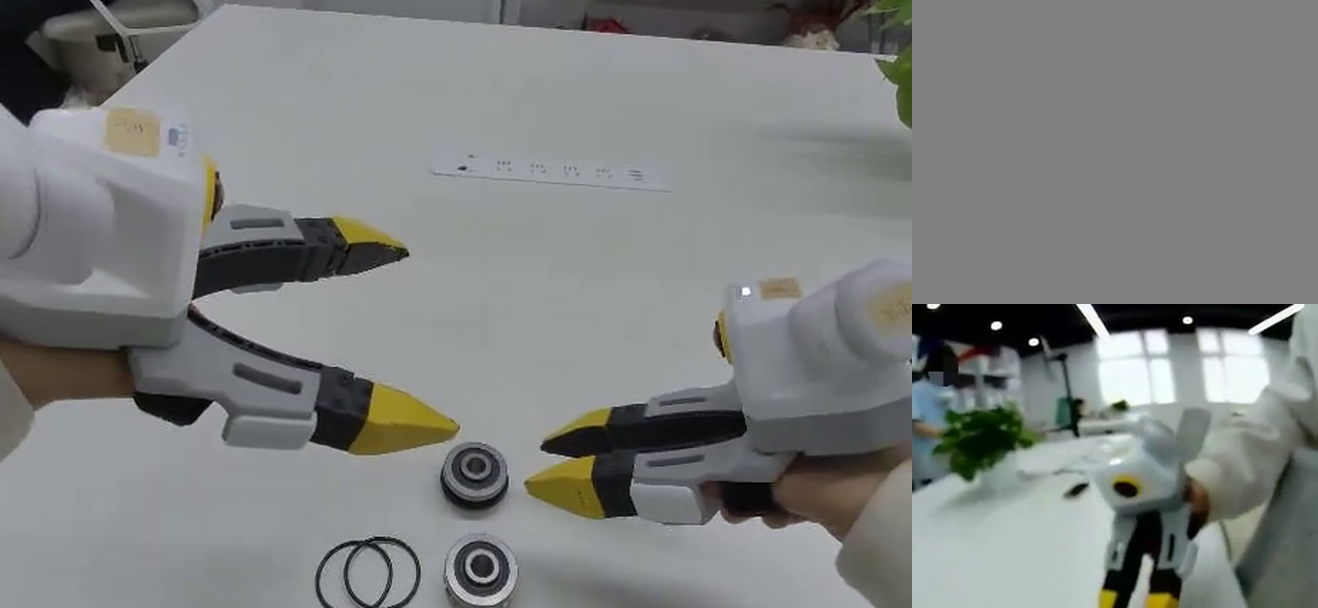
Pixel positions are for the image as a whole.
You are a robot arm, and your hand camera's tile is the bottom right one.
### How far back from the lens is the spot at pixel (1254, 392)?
473.0 cm

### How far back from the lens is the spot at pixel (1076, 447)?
156.7 cm

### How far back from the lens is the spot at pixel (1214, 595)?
28.9 cm

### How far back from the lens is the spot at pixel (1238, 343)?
465.8 cm

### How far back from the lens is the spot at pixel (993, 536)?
49.8 cm

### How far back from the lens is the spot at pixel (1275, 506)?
31.5 cm

